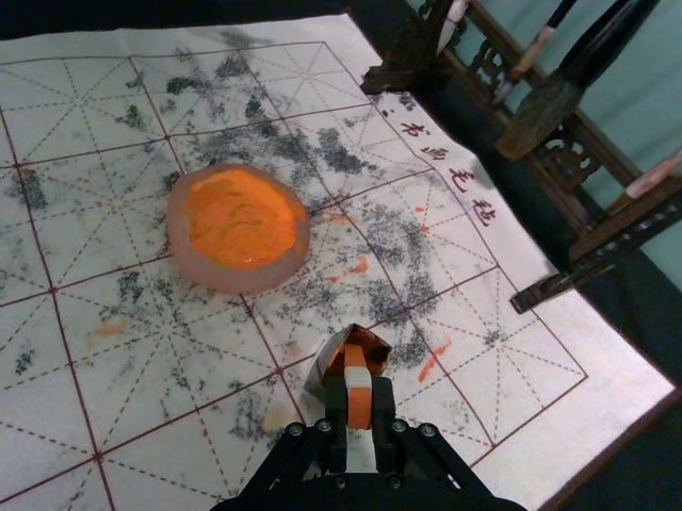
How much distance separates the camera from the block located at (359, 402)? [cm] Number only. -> 14.9
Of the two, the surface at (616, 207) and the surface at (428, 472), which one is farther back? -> surface at (616, 207)
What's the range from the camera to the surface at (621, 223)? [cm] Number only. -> 27.5
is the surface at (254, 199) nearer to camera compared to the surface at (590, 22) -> yes
